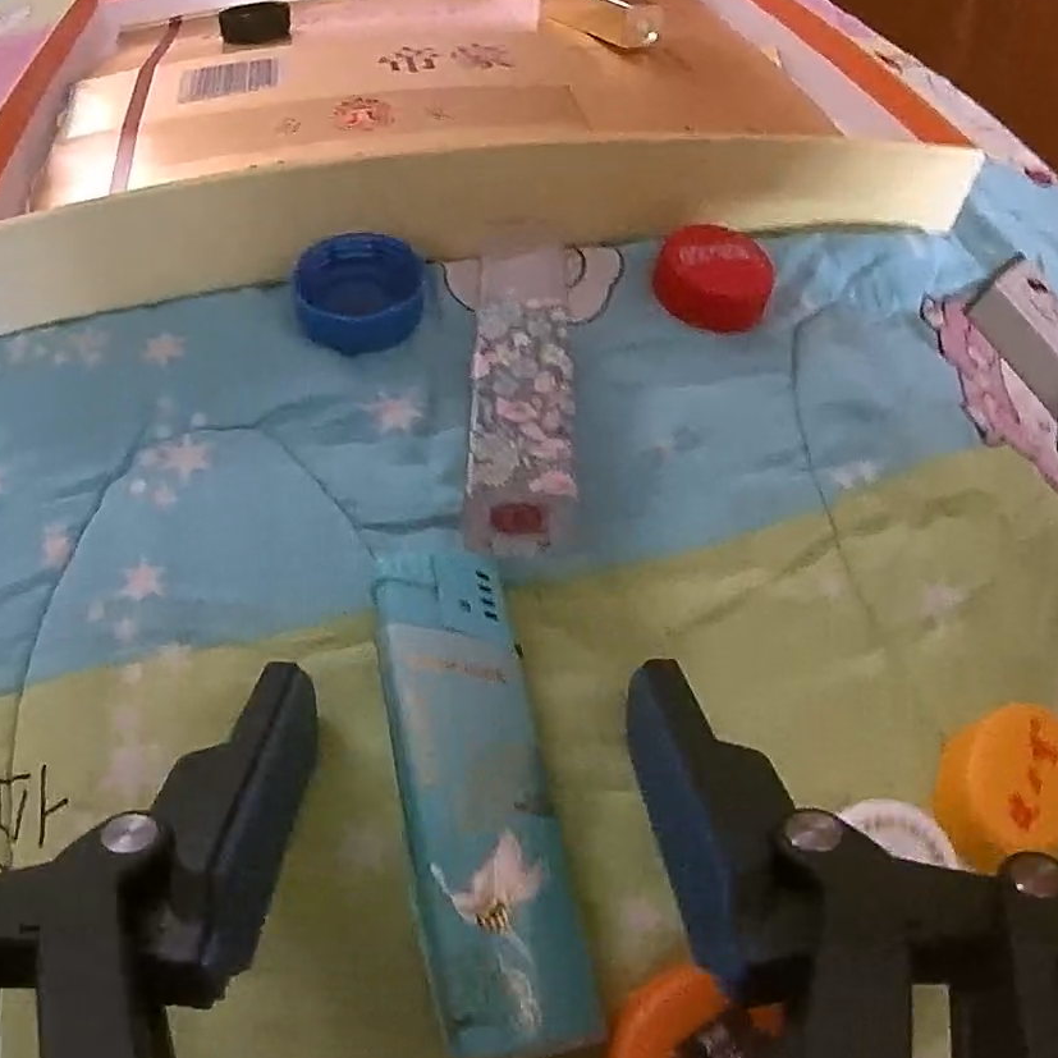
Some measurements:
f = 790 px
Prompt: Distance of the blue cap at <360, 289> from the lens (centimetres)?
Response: 17.6 centimetres.

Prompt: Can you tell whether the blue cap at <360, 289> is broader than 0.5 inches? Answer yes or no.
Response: Yes.

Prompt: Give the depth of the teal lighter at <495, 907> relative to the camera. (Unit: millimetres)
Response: 96 millimetres.

